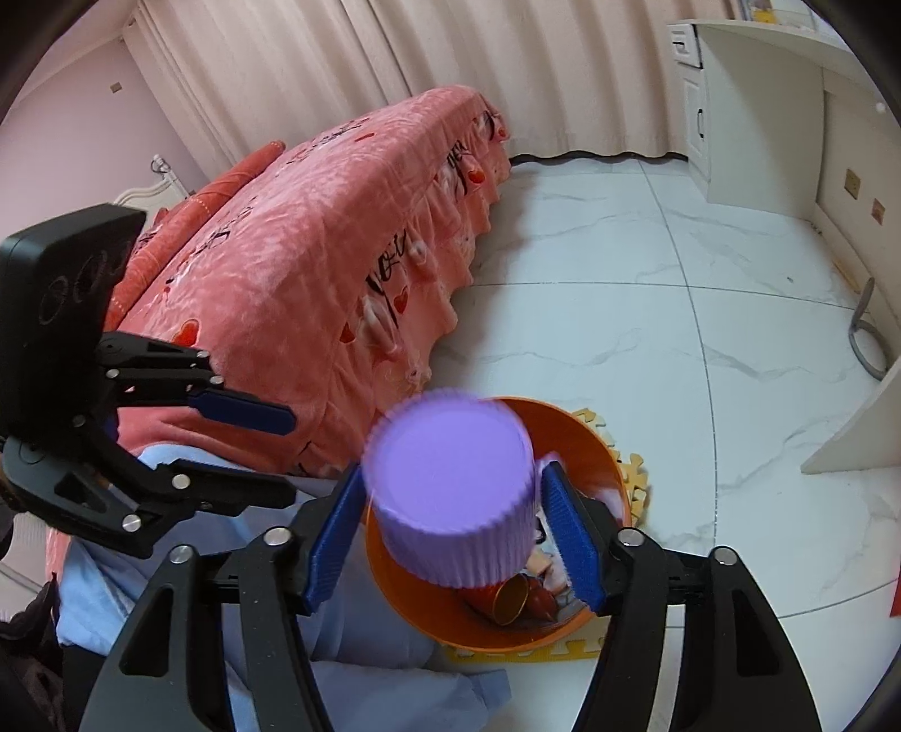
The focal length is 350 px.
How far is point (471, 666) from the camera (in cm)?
42.7
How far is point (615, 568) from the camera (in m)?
0.069
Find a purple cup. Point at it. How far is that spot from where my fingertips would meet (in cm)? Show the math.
Where the fingertips would meet: at (452, 478), depth ~ 12.9 cm
Purple cup: at (451, 485), depth ~ 10.4 cm
Forward = object depth - fingertip depth = 10.4 - 12.9 = -2.5 cm
Right of the fingertips ~ -0.1 cm
Down from the fingertips ~ -0.5 cm
Total distance = sqrt(forward**2 + right**2 + down**2) = sqrt((-2.5)**2 + (-0.1)**2 + (-0.5)**2) = 2.6 cm
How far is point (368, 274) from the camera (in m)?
0.529
